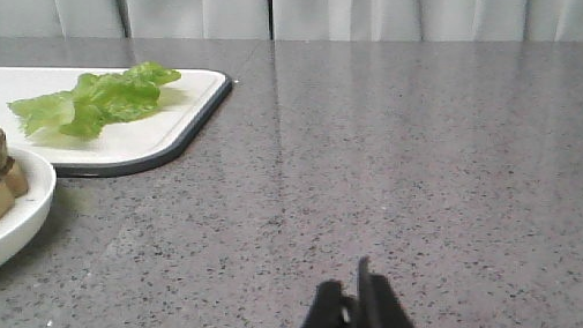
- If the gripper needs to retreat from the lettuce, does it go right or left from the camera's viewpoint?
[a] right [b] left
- [a]
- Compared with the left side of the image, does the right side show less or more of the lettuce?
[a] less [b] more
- [a]
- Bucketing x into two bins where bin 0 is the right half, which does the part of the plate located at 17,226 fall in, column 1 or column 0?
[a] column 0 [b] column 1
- [b]
